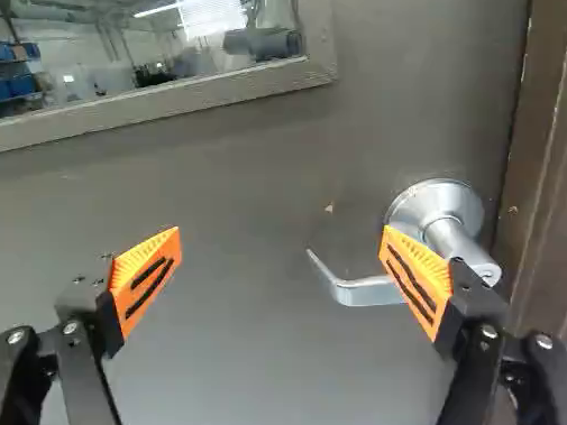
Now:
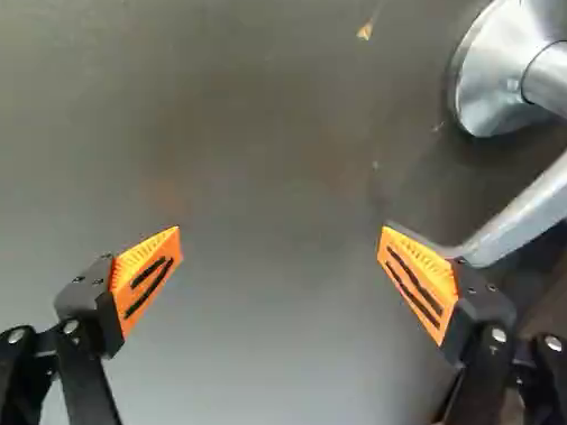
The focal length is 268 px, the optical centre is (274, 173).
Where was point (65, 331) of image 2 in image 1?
on the gripper
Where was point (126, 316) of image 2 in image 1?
on the gripper
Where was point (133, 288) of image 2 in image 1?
on the gripper
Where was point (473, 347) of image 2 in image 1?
on the gripper
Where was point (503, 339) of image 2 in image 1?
on the gripper
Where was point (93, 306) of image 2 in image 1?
on the gripper
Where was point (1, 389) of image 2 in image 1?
on the gripper
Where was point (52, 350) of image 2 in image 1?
on the gripper
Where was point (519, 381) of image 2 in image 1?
on the gripper
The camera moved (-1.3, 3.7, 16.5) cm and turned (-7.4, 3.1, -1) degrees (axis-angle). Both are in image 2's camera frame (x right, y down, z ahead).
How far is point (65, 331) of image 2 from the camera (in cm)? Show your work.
In image 1: it moves with the camera, so can't triangulate
Depth by eye ≈ 9.9 cm
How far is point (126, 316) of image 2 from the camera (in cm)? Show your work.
In image 1: it moves with the camera, so can't triangulate
Depth by eye ≈ 12.6 cm
